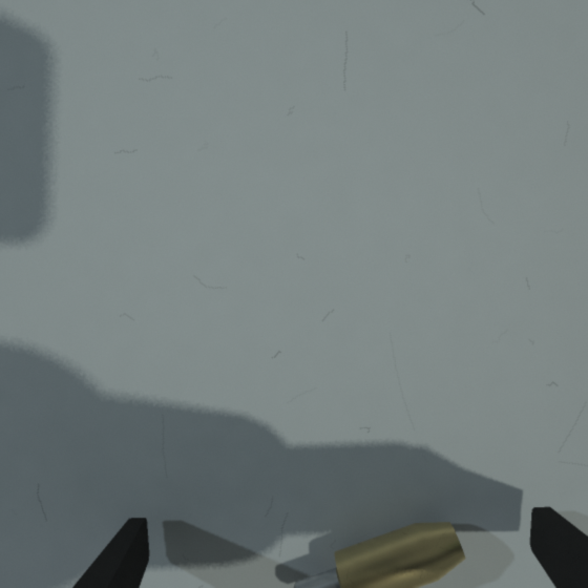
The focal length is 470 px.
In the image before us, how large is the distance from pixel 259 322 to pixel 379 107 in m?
0.048

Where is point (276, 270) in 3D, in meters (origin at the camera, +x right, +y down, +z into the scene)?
(-0.004, -0.005, 0.096)

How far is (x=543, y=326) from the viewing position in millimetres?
100

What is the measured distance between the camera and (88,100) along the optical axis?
89 mm

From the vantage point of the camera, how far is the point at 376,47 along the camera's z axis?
8.9 centimetres

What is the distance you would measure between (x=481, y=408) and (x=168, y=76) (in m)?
0.093

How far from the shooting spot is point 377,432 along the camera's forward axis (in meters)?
0.103

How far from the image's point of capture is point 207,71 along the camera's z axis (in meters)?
0.089

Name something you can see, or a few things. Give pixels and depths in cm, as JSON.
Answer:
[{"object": "plug", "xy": [394, 560], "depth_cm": 9.7}]

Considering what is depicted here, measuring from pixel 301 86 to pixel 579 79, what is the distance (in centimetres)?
5.3

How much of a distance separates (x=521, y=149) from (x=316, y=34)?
4.5 centimetres

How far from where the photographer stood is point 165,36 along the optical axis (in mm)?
87

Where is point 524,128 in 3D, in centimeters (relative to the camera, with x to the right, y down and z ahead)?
(4.5, -3.2, 9.2)

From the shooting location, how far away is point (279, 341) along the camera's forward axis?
0.098 metres

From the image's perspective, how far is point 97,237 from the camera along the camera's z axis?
94 millimetres
